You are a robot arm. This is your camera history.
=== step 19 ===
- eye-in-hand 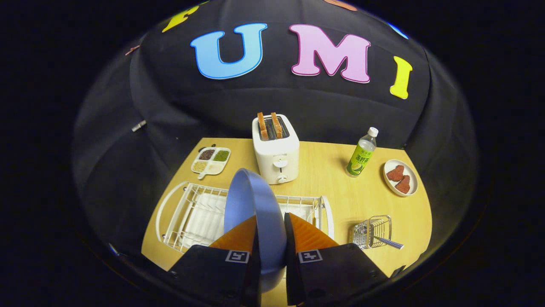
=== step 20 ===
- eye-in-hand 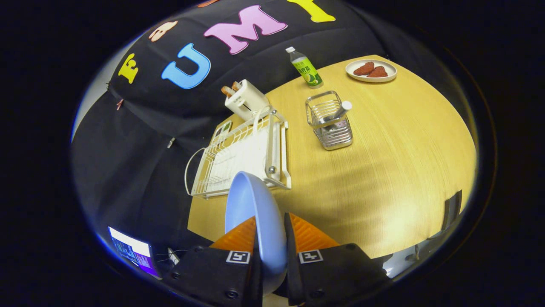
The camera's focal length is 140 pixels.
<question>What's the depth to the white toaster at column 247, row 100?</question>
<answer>The depth is 460 mm.</answer>
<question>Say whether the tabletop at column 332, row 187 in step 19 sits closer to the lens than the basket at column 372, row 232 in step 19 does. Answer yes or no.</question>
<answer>no</answer>
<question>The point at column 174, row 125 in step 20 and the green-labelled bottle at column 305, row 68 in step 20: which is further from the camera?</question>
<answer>The point at column 174, row 125 in step 20 lies farther out.</answer>
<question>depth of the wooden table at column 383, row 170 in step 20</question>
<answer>The camera is 197 mm from the wooden table at column 383, row 170 in step 20.</answer>
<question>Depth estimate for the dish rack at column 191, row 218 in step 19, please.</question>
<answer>Around 337 mm.</answer>
